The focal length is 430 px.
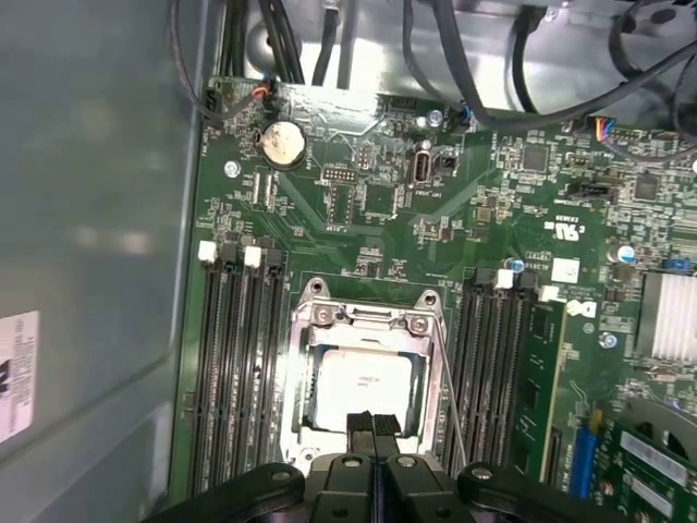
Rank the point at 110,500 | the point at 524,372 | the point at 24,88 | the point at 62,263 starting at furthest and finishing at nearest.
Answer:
the point at 524,372, the point at 110,500, the point at 62,263, the point at 24,88

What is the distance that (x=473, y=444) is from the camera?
0.218m

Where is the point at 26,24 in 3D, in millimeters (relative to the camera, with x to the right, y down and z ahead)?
(-69, -52, 92)

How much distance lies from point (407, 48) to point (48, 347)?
0.207m

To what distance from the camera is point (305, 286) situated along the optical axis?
0.213 m

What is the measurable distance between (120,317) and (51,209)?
0.056 meters

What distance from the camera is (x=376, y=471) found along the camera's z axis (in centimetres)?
12.0

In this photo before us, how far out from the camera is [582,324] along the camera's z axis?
219mm

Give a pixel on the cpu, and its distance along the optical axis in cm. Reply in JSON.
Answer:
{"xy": [365, 381], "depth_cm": 20.9}

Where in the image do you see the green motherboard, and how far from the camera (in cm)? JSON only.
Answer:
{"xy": [436, 229], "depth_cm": 21.5}

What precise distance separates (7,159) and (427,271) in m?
0.169

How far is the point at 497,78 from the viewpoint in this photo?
225mm

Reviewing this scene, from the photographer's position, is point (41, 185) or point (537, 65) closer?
point (41, 185)

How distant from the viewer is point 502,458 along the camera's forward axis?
217 mm

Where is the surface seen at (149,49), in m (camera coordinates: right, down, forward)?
(-0.071, -0.077, 0.151)

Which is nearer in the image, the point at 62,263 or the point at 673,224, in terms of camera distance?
the point at 62,263

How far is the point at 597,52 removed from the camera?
0.226 meters

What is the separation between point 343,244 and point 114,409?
119 millimetres

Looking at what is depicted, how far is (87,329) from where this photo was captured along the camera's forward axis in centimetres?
13.3
